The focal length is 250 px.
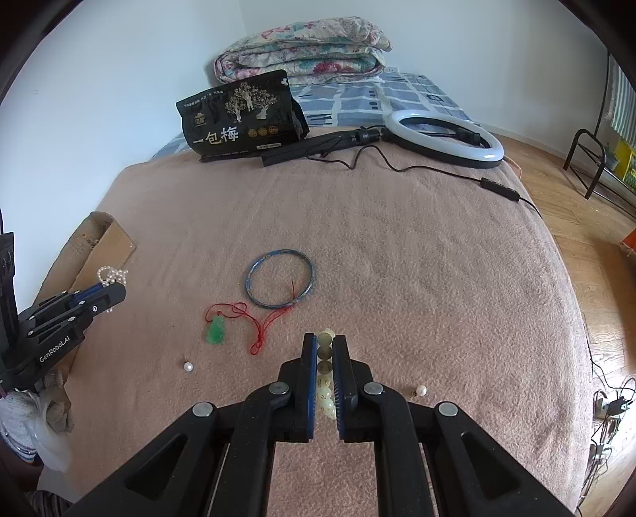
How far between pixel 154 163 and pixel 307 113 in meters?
0.439

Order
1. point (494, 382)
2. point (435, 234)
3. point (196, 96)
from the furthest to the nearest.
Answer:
point (196, 96) → point (435, 234) → point (494, 382)

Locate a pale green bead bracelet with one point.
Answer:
(324, 352)

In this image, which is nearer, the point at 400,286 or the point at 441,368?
the point at 441,368

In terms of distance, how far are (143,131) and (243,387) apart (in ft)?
2.799

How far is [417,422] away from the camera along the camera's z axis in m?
0.063

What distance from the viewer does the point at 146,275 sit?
0.271 metres

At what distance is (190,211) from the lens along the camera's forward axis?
1.100 feet

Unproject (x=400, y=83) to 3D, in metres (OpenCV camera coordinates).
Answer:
(0.354, -0.848, 0.784)

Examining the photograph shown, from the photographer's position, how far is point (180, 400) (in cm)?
17.7

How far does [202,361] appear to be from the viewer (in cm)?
19.9

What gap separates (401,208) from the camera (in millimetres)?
280

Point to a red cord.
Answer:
[257, 341]

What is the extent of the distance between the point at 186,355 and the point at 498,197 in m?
0.448

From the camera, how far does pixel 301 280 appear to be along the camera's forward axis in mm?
236

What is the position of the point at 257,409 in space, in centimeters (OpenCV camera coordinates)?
(-2.0, 4.2, 6.7)

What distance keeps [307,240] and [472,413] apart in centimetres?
23.6

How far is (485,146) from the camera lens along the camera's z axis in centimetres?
36.3

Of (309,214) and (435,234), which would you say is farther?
(309,214)

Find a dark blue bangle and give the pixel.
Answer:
[279,282]
